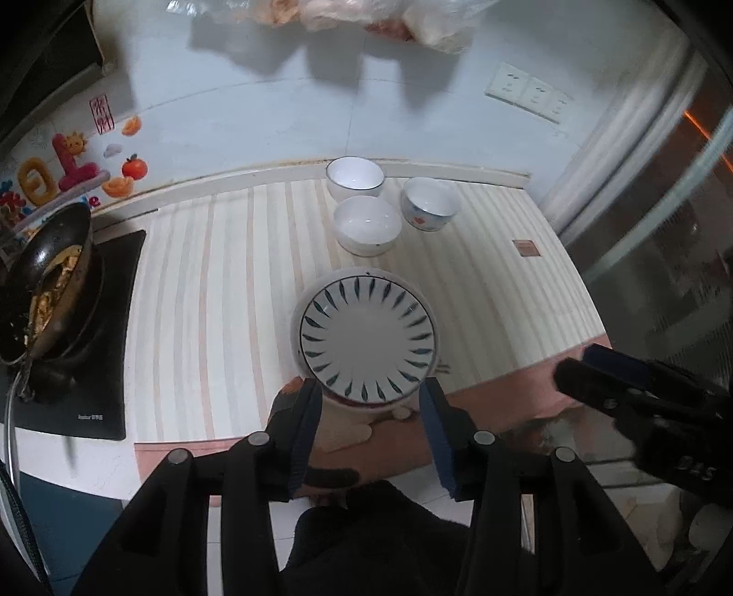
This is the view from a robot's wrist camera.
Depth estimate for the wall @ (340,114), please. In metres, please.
0.432 m
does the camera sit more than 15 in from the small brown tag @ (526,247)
yep
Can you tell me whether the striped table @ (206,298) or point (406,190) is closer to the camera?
the striped table @ (206,298)
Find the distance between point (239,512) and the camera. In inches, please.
1.8 in
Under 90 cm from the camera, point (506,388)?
yep
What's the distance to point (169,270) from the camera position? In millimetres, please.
402 mm
